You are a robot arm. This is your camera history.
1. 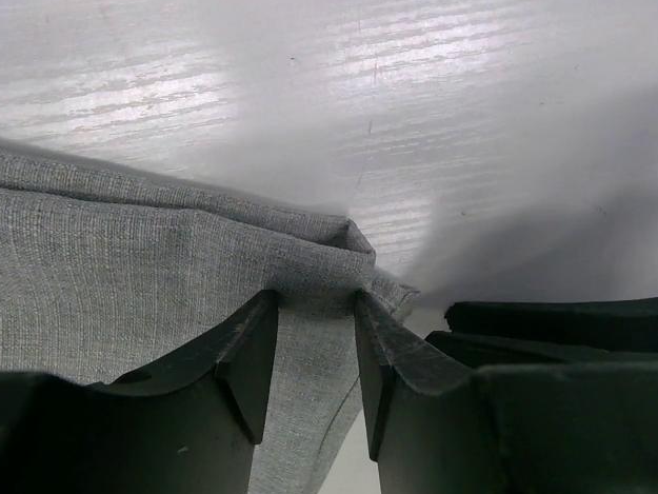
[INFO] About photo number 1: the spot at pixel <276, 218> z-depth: 15 cm.
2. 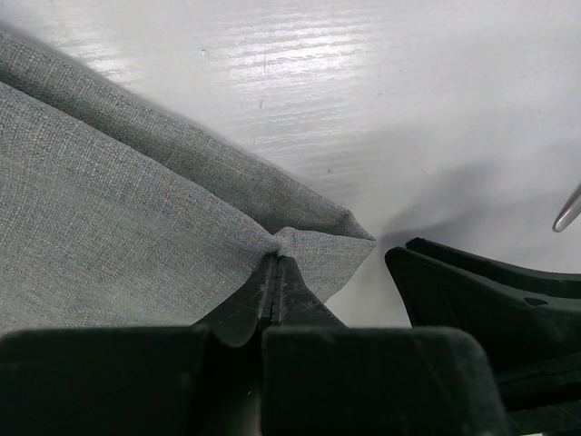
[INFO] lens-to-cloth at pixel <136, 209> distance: 15 cm.
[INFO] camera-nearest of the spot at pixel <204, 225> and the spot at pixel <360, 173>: The spot at pixel <204, 225>.
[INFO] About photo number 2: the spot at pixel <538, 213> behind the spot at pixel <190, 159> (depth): 10 cm.
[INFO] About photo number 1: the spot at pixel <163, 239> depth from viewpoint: 14 cm.
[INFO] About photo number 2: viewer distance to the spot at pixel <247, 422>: 7 cm.
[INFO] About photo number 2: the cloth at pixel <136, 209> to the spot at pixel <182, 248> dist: 3 cm.
